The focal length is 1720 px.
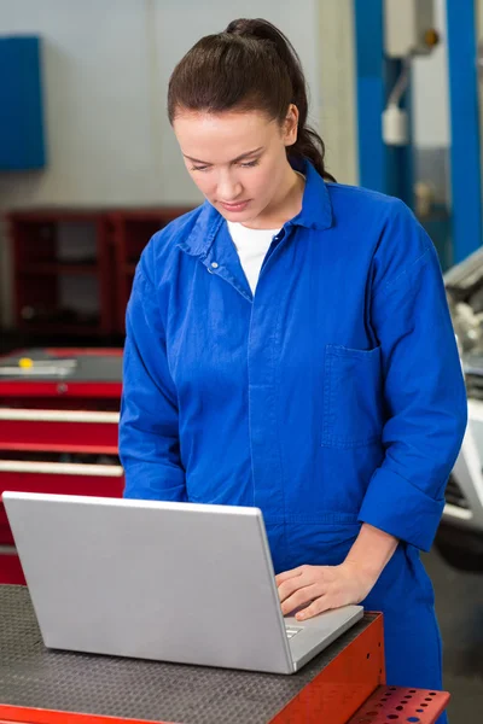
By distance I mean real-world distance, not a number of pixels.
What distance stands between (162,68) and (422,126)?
2.36m

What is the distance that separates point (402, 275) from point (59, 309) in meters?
11.3

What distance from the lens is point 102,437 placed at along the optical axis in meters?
4.36

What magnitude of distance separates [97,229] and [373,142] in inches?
243

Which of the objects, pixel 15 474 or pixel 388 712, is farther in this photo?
pixel 15 474

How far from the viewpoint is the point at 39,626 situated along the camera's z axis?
2148 mm

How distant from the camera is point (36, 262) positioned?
45.4 ft

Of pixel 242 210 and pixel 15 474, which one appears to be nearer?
pixel 242 210

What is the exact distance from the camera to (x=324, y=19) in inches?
302

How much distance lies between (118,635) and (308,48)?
34.0 feet

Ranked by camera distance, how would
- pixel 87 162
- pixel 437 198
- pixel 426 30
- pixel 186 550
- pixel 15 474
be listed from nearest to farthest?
pixel 186 550
pixel 15 474
pixel 426 30
pixel 437 198
pixel 87 162

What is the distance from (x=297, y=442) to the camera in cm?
234

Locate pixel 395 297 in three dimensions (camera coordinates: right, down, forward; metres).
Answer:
(0.21, -0.09, 2.29)

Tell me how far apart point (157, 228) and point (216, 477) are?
10576 mm

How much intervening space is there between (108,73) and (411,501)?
1149 centimetres

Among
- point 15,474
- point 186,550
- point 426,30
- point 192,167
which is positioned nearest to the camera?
point 186,550

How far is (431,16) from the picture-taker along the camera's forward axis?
7.26m

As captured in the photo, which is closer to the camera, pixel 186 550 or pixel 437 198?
pixel 186 550

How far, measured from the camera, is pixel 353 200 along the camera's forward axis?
94.4 inches

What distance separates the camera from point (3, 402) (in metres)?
4.60

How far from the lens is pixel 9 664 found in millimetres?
2008

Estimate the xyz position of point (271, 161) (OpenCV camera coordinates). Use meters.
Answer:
(0.04, -0.26, 2.22)

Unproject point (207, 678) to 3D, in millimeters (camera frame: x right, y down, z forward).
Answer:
(-37, 344, 1868)
